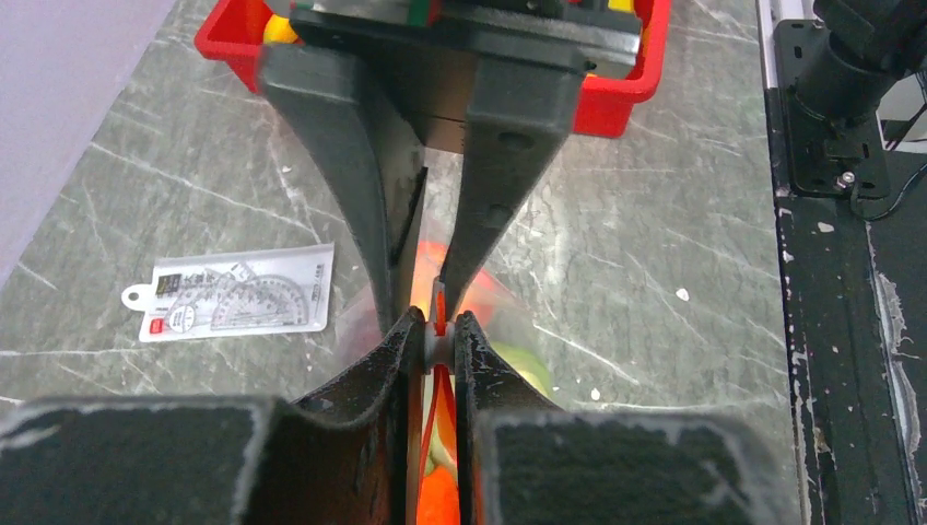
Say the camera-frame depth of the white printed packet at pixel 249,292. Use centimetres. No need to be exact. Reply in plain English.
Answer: Along the camera's viewing axis, the white printed packet at pixel 249,292 is 42cm out.
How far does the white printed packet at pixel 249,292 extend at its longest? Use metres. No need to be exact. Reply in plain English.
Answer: The longest side of the white printed packet at pixel 249,292 is approximately 0.19m.
